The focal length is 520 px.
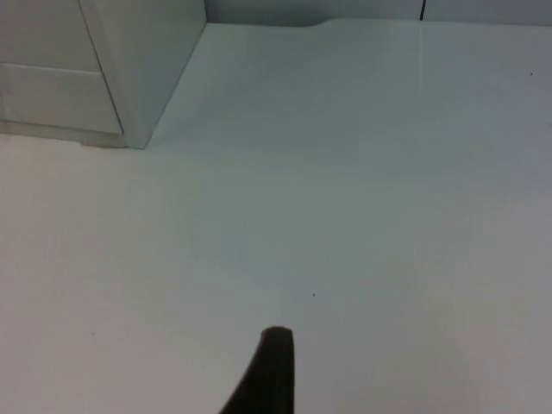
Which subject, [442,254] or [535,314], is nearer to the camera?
[535,314]

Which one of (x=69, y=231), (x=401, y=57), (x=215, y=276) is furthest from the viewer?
(x=401, y=57)

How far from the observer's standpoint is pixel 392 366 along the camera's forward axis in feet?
1.348

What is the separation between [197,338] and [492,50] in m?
0.521

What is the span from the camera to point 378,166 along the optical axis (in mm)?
549

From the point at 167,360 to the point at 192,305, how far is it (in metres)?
0.052

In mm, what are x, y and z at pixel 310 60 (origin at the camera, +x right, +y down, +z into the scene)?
(45, -205, 671)

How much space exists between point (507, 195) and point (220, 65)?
37.6cm

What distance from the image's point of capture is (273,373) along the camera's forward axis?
0.093m

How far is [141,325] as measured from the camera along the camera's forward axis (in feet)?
1.444

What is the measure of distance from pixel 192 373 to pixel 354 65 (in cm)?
43.5

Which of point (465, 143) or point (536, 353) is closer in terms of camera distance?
point (536, 353)

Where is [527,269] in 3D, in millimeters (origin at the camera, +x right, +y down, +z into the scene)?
(220, 41, 463)

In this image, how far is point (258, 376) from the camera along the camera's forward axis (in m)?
0.092

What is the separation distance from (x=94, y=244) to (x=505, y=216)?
1.274ft

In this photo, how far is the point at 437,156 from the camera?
1.820ft

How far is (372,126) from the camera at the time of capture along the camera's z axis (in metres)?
0.588

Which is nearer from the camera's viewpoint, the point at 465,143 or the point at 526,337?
the point at 526,337

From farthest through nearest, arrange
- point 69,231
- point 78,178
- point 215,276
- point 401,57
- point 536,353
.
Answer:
point 401,57 → point 78,178 → point 69,231 → point 215,276 → point 536,353

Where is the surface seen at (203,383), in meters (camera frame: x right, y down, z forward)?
(-0.055, 0.124, 0.407)

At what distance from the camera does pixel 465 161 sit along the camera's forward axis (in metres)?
0.549

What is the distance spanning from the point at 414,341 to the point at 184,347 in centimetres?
18.5

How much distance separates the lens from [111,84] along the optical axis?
507mm
